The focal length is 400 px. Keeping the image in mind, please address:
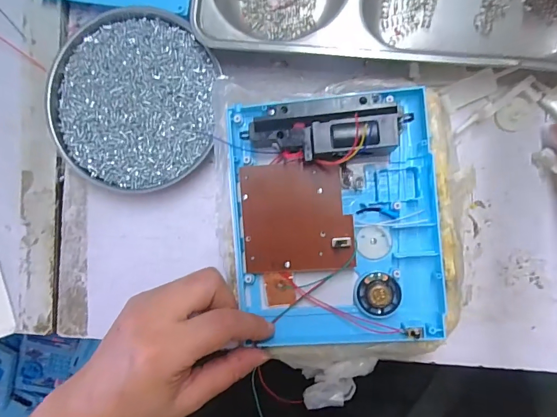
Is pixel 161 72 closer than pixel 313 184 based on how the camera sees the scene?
No

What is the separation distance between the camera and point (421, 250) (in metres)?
0.264

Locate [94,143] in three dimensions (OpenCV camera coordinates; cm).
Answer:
(-14.3, -5.0, 30.7)

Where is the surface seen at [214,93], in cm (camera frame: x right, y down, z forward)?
(-4.6, -8.3, 28.6)

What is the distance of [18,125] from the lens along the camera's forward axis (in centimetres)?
32.6

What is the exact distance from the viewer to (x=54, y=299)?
1.068 ft

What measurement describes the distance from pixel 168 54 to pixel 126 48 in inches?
1.32

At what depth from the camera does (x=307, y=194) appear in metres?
0.267

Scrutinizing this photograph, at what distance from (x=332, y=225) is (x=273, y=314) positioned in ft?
0.254

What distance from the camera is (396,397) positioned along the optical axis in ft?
1.103

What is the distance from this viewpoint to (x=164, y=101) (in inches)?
12.11

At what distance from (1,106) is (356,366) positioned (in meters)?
0.346

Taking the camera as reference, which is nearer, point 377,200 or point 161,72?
point 377,200

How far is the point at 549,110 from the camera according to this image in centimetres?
28.4

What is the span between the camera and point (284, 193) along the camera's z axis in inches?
10.54

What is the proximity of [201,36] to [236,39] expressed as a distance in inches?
0.98

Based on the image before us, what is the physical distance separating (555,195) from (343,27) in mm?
193

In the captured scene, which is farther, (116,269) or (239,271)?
(116,269)

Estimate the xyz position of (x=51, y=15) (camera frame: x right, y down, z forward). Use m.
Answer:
(-0.185, -0.157, 0.324)

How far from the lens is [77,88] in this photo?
1.018 feet

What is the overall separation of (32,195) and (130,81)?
4.92 inches
